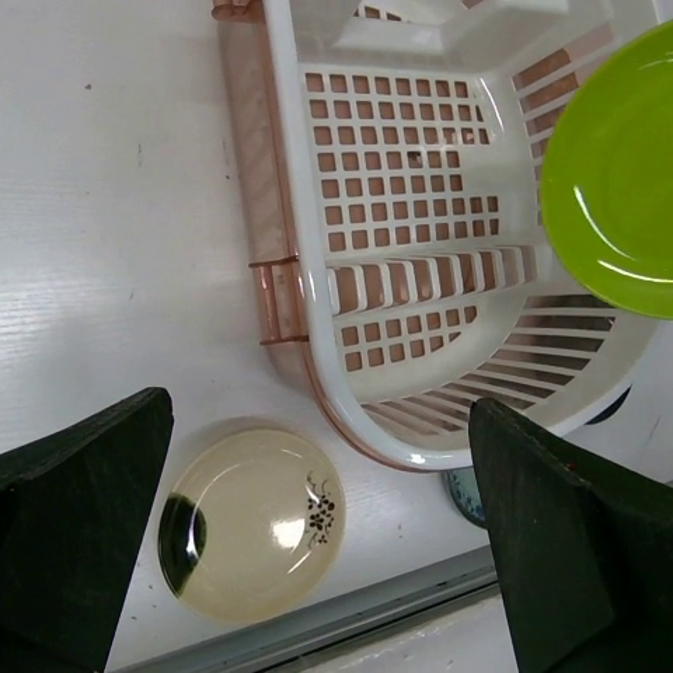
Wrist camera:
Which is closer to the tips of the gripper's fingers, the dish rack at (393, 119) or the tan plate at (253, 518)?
the tan plate

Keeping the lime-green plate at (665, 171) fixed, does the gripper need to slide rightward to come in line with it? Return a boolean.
true

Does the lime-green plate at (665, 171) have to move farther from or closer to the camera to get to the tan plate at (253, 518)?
farther

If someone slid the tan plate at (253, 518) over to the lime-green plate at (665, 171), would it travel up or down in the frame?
up

